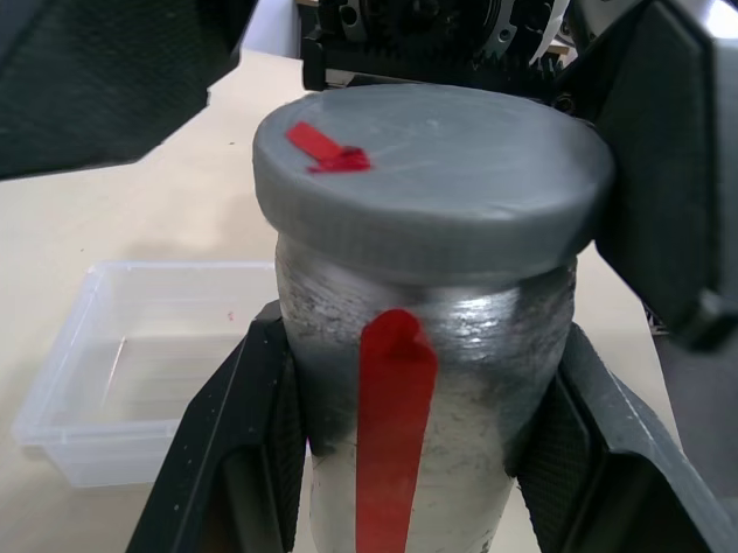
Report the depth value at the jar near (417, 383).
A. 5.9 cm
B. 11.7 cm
A.
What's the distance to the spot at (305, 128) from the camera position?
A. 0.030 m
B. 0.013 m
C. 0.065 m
C.
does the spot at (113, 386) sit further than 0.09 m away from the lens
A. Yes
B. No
A.
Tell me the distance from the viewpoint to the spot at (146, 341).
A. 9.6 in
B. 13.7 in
A.
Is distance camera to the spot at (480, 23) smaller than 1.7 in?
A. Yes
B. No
B.
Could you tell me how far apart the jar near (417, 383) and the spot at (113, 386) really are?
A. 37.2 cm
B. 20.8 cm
B.
